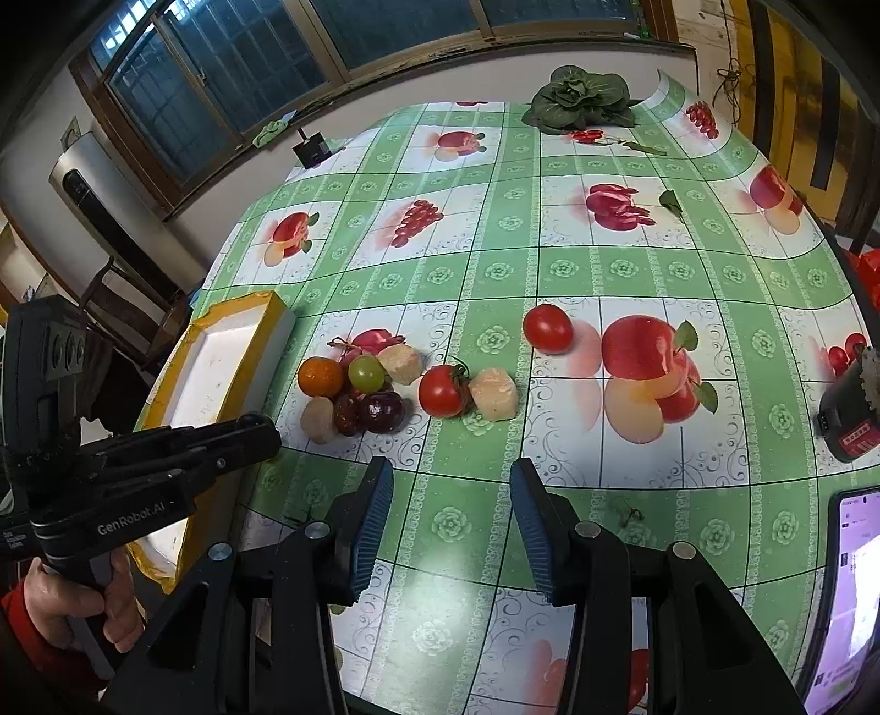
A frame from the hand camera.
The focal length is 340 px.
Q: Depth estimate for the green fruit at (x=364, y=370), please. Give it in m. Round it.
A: 0.23 m.
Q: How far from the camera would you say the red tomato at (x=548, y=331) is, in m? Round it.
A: 0.20 m.
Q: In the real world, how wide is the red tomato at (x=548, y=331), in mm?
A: 31 mm.
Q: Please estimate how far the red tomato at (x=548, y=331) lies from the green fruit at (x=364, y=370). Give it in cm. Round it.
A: 12 cm.
